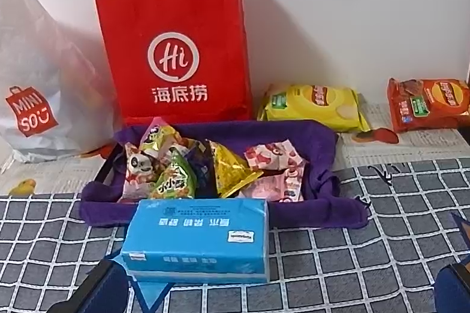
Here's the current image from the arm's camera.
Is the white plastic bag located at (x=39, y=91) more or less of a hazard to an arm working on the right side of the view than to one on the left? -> less
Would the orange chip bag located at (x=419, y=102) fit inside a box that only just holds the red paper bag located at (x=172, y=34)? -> yes
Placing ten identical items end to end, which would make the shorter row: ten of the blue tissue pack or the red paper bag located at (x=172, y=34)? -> the blue tissue pack
